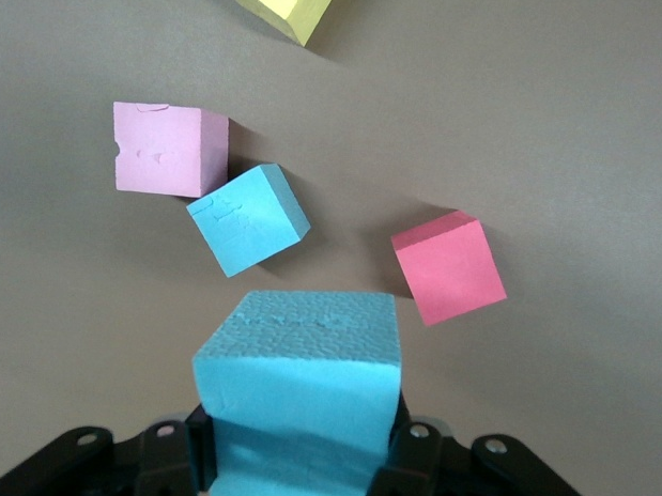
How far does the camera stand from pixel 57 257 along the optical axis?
374 mm

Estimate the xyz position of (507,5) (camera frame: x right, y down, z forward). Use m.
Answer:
(0.128, -0.175, 0.297)

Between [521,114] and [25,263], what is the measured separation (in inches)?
17.48

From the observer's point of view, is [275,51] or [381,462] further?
[275,51]

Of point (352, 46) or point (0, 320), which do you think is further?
point (0, 320)

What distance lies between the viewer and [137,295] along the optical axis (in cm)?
37.4

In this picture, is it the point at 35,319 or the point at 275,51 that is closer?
the point at 275,51

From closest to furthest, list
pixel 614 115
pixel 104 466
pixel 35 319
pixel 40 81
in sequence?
pixel 104 466
pixel 614 115
pixel 40 81
pixel 35 319

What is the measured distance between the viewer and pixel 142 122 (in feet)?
0.923

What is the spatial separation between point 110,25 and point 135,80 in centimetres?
4.5

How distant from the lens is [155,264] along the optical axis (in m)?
0.366

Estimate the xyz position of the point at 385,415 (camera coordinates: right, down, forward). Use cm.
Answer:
(1.5, 4.6, 11.4)

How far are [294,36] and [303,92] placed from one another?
40 mm

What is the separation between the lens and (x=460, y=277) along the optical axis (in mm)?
281

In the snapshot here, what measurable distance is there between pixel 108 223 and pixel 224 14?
199 mm

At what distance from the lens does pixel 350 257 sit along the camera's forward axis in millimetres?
348

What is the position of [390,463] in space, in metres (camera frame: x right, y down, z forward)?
(0.014, 0.051, 0.096)

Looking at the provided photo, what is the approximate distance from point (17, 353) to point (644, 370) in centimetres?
56.9

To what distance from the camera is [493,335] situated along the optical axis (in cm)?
34.9

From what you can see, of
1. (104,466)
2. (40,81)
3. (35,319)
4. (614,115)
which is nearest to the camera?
(104,466)

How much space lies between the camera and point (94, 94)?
0.340 metres

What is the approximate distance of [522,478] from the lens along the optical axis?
0.094 meters

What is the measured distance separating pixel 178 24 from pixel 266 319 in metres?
0.288
